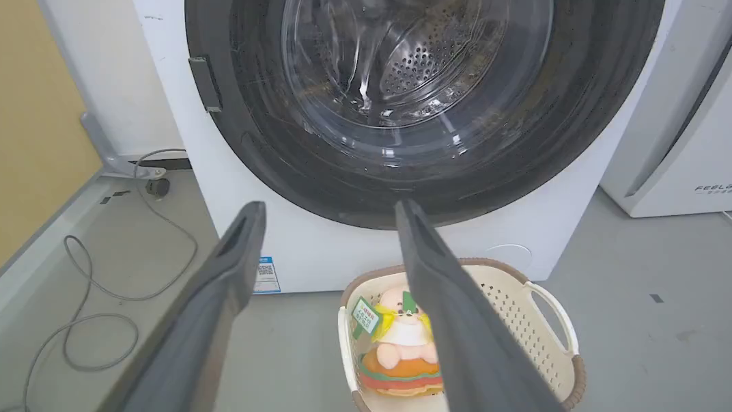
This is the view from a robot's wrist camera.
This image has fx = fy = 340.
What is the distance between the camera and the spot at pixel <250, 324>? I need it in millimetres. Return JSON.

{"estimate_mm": 643}

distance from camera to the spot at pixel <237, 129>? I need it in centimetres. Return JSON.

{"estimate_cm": 39.2}

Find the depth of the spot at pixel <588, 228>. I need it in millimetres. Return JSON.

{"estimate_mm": 833}

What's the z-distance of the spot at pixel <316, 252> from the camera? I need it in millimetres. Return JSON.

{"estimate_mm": 586}

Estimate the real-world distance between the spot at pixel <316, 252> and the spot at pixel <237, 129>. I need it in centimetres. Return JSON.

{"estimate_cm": 27.0}

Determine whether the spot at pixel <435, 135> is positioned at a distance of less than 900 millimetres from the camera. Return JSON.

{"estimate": true}

